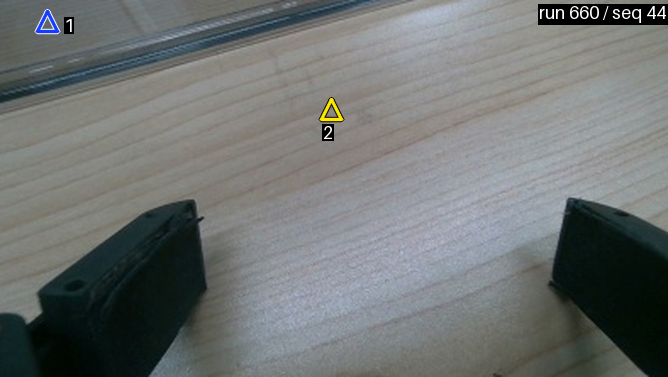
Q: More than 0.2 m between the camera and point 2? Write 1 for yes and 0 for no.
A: 0
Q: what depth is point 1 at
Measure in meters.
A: Close to 0.144 m.
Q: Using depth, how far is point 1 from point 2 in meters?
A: They're about 0.121 m apart.
